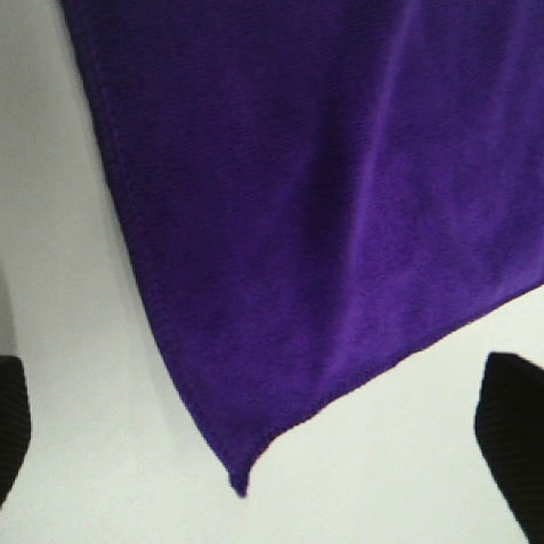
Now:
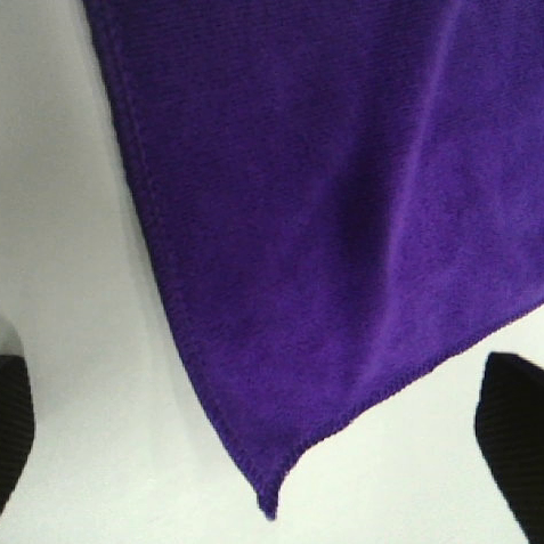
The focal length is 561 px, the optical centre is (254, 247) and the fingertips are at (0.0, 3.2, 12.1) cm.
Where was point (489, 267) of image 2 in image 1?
[445, 269]
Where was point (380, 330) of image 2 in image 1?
[344, 325]
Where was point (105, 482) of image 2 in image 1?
[88, 462]
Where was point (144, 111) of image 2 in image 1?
[122, 121]
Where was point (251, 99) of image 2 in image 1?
[218, 113]
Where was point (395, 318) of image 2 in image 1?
[358, 314]
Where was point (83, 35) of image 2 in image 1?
[68, 56]
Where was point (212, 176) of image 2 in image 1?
[184, 179]
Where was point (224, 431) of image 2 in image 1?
[197, 413]
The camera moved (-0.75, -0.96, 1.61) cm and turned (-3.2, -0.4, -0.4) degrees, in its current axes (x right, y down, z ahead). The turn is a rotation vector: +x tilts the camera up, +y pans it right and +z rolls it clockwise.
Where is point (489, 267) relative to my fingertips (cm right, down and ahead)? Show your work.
In image 1: (445, 269)
Lens distortion: small
Corrected for the turn = (445, 269) rotated by (3.2, 0.4, 0.4) degrees = (449, 239)
Disparity in x = 449 − 489 = -40 px
Pixels from centre = 449 − 254 = 195 px
Depth = (focal length × move right − pixels from centre × move ahead) ÷ disparity = (561 × (-0.75) − 195 × 1.61) ÷ (-40) = (-420.75 − 313.95) ÷ (-40) = -734.7 ÷ (-40) = 18.4 cm
Right of the camera = (x − centre x) × depth ÷ focal length = (489 − 254) × 18.4 ÷ 561 = 7.7 cm
Down from the camera = (y − centre y) × depth ÷ focal length = (267 − 247) × 18.4 ÷ 561 = 0.7 cm
Offset = (right, down, depth) − fingertips = (7.7, 0.7, 18.4) − (0.0, 3.2, 12.1) = (7.7, -2.5, 6.3) cm
Is that point where the fingertips would close? no
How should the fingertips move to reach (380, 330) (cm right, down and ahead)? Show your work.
In image 1: (344, 325)
Lens distortion: small
Corrected for the turn = (344, 325) rotated by (3.2, 0.4, 0.4) degrees = (347, 294)
Disparity in y = 294 − 330 = -36 px
Pixels from centre = 294 − 247 = 47 px
Depth = (focal length × move down − pixels from centre × move ahead) ÷ disparity = (561 × (-0.96) − 47 × 1.61) ÷ (-36) = (-538.56 − 75.67) ÷ (-36) = -614.23 ÷ (-36) = 17.1 cm
Right of the camera = (x − centre x) × depth ÷ focal length = (380 − 254) × 17.1 ÷ 561 = 3.8 cm
Down from the camera = (y − centre y) × depth ÷ focal length = (330 − 247) × 17.1 ÷ 561 = 2.5 cm
Offset = (right, down, depth) − fingertips = (3.8, 2.5, 17.1) − (0.0, 3.2, 12.1) = (3.8, -0.7, 5.0) cm
Is that point where the fingertips would close? no
